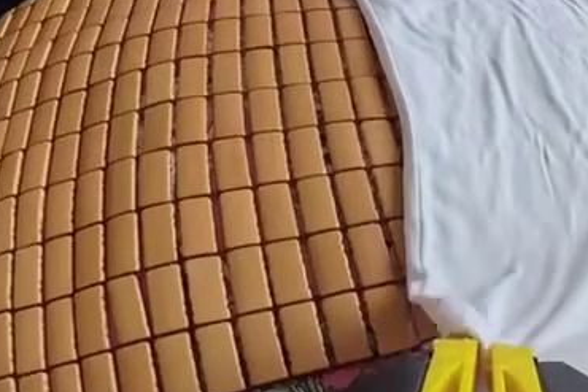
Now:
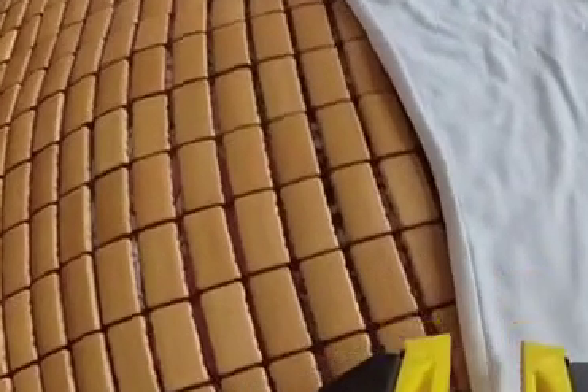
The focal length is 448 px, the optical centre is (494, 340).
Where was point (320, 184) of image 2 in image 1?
[317, 132]
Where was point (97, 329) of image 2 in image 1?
[132, 209]
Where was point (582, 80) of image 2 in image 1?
[517, 82]
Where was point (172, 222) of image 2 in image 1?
[204, 144]
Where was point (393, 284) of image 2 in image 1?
[362, 202]
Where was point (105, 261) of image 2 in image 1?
[147, 163]
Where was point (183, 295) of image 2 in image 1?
[206, 193]
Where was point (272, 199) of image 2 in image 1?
[281, 138]
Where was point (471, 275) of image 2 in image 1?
[419, 198]
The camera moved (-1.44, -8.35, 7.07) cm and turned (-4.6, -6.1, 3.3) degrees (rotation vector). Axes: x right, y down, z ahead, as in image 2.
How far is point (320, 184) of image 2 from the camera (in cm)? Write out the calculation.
Match in image 1: (317, 132)
Lens distortion: too large to triangulate
Depth by eye ≈ 21.2 cm
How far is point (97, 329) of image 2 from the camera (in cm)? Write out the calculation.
Match in image 1: (132, 209)
Lens distortion: too large to triangulate
Depth by eye ≈ 17.1 cm
